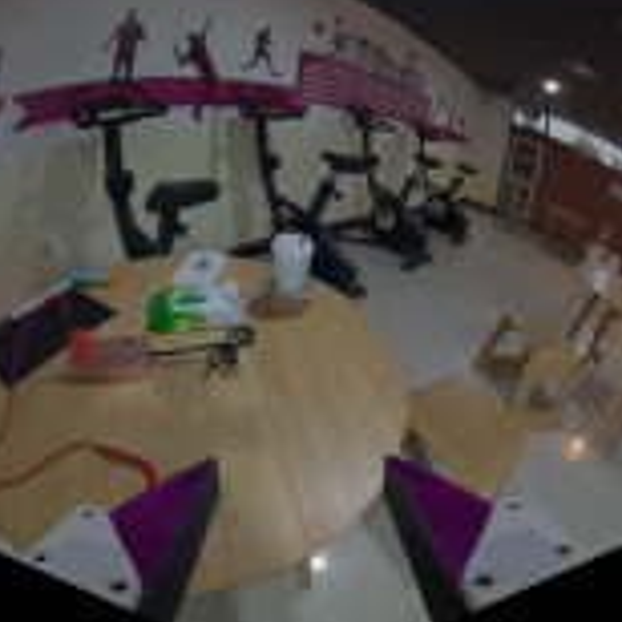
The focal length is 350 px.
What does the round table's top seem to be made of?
light wood
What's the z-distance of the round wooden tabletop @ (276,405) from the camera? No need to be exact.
54 cm.
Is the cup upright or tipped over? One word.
upright
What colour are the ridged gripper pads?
purple
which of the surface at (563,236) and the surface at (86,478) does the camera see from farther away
The surface at (563,236).
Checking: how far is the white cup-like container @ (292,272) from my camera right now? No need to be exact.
75 cm.
